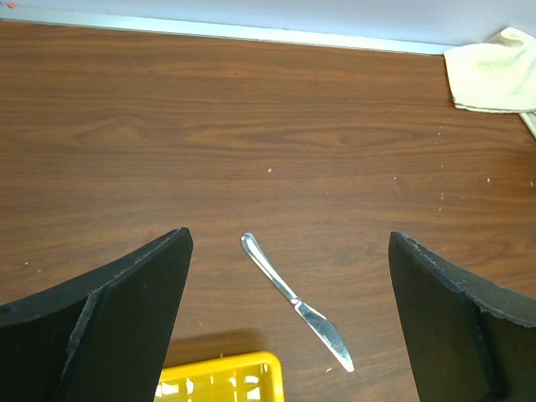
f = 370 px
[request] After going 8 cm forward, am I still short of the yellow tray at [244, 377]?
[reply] No
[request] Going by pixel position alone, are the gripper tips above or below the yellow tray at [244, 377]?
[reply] In the photo, the gripper tips are above the yellow tray at [244, 377].
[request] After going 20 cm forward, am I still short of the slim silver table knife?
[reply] No
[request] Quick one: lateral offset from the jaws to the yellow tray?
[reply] 7 cm to the left or so.
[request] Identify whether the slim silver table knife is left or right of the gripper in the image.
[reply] Hmm, right.
